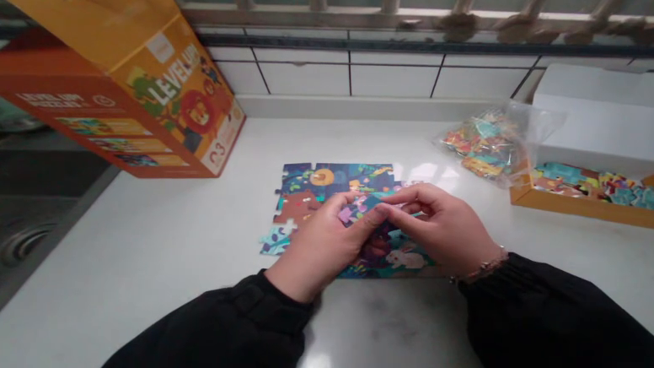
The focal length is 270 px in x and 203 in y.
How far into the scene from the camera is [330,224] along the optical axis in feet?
0.962

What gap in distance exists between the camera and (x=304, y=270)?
261mm

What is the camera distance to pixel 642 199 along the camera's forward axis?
316mm

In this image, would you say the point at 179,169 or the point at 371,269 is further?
the point at 179,169

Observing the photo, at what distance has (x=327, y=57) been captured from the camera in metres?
0.421

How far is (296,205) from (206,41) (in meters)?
0.350

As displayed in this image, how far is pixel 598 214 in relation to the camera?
33.3cm

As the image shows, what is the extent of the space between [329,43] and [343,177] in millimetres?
272

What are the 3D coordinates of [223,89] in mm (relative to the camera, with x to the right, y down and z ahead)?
(-166, -208, 469)

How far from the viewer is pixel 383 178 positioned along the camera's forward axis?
1.398 feet

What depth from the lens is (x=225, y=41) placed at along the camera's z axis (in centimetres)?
41.8

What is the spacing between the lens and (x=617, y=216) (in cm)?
32.7

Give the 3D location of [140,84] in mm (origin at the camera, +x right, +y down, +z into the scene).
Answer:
(-187, -137, 306)

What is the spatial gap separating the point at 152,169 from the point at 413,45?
0.463m

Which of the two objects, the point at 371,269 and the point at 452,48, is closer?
the point at 371,269

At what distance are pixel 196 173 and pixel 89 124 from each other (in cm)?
14.1

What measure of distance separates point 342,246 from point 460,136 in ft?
1.095

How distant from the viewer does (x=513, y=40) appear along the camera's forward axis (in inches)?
13.90

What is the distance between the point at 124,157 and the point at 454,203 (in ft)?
1.435

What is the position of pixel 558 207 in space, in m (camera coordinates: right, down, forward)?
(0.334, 0.045, 0.344)
